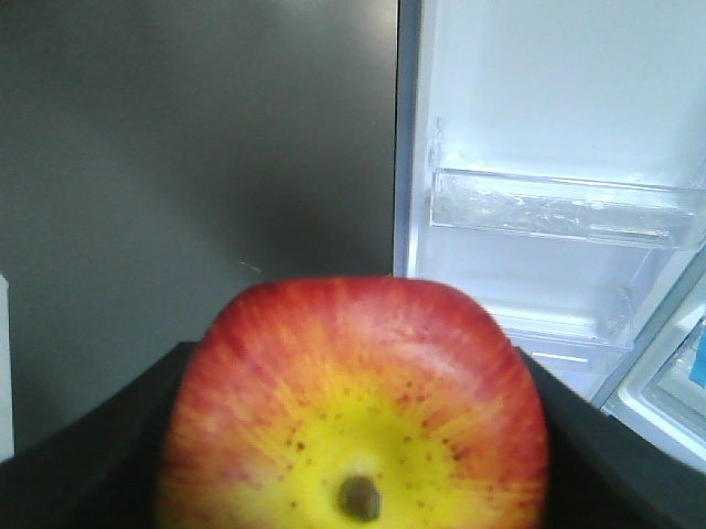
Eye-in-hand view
depth at the point at column 115, row 111 (m) = 1.85
measured depth of the point at column 60, row 386 (m) = 1.21
the apple near column 360, row 409 ↔ the point at column 228, row 83 distance (m) = 1.99
front-most of the point at column 52, row 93, the apple near column 360, row 409 = apple near column 360, row 409
distance from camera to the point at column 35, row 284 (m) = 1.39
3D dist the point at column 115, row 111 to the point at column 52, row 93 (m) = 0.28
camera-to-point at column 574, row 20 distance (m) = 0.46
